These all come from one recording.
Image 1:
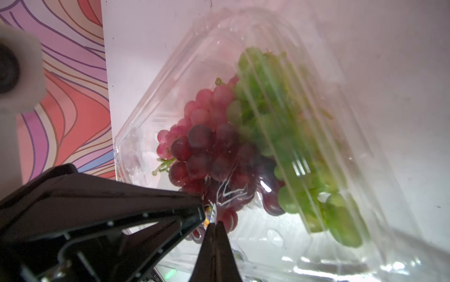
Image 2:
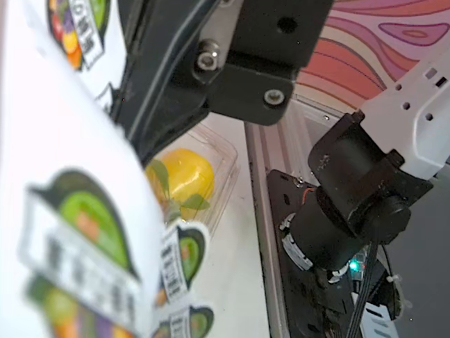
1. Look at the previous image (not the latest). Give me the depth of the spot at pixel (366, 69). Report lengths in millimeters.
approximately 103 mm
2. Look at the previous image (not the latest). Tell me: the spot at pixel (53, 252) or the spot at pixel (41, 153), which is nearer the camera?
the spot at pixel (53, 252)
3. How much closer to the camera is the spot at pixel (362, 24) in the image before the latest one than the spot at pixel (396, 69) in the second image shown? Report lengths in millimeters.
674 mm
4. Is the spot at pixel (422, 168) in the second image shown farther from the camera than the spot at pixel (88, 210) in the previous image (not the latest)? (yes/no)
yes
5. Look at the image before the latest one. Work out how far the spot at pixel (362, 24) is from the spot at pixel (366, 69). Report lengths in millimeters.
approximately 26 mm
